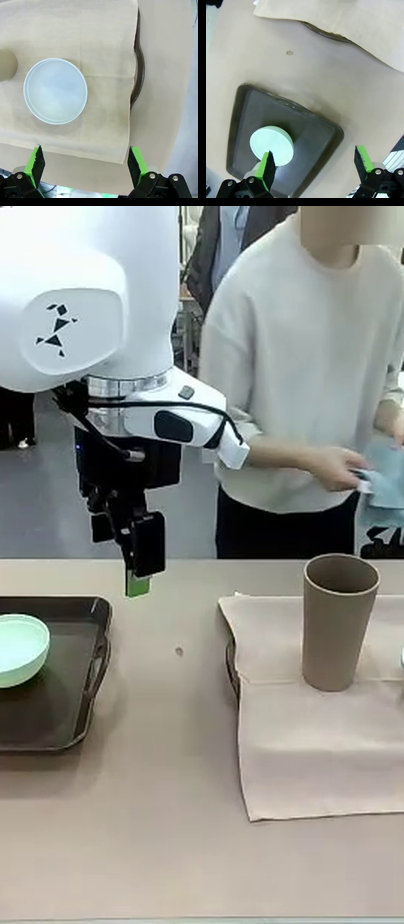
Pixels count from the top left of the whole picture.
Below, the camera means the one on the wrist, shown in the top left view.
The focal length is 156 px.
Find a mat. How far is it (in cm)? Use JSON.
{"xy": [73, 34], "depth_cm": 27.4}
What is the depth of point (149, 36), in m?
0.259
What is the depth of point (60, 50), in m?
0.286
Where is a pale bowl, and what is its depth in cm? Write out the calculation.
Location: (55, 90)
Edge pixels: (55, 58), (55, 124)
Size in the image = 124 - 58 = 66 px
Physical size ≈ 11.4 cm
Depth = focal length * physical size / size in the image = 156 * 11.4 / 66 = 26.9 cm
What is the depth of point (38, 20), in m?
0.273
